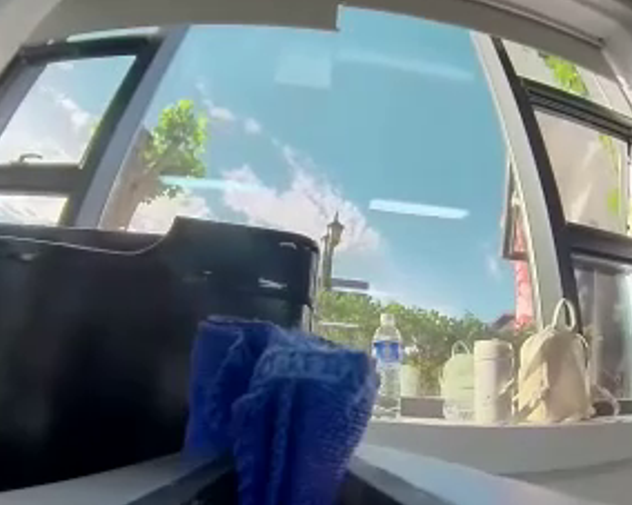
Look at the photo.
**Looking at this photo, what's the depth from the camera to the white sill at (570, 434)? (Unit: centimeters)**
I'd say 57.7 cm.

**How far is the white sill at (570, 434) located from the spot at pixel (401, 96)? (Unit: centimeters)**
About 157.1 cm apart.

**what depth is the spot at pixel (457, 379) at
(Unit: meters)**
Maybe 1.166 m.

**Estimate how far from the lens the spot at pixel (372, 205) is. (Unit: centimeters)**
It's roughly 133.9 cm from the lens.

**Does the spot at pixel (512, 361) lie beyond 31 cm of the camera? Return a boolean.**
true

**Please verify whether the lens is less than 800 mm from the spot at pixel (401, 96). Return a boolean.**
false

